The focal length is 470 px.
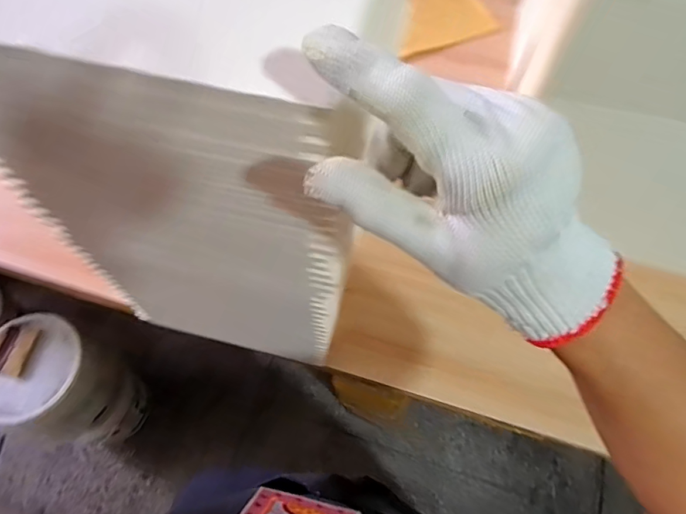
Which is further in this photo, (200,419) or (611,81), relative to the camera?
(200,419)

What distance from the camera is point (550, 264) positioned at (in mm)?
208

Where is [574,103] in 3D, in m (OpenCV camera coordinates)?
(0.300, -0.199, 0.625)

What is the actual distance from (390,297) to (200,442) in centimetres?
96.7

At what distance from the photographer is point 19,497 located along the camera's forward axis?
1325mm

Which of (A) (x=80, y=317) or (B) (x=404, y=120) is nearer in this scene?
(B) (x=404, y=120)

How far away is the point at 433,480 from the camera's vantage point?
1.344 meters

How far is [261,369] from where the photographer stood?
1.445m

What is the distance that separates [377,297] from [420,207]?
56.4cm

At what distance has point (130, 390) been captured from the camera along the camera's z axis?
4.071 feet

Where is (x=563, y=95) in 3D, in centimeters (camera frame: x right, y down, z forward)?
(28.9, -21.2, 63.2)

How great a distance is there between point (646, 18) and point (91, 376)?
1191 mm

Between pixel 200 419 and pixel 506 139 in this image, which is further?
pixel 200 419

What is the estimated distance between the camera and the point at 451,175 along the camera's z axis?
180mm

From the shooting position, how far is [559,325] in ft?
0.725

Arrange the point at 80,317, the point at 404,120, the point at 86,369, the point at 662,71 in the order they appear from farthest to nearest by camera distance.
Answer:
1. the point at 80,317
2. the point at 86,369
3. the point at 662,71
4. the point at 404,120

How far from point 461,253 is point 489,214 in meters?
0.023

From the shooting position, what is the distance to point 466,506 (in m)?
1.316

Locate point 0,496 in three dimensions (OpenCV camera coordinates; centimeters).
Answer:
(-99.6, 69.8, 132.6)

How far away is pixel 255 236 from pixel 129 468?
3.609ft

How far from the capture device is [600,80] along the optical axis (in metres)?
0.601

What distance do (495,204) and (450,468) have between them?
1.355 meters

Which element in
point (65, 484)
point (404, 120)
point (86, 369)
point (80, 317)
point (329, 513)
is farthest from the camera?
point (80, 317)
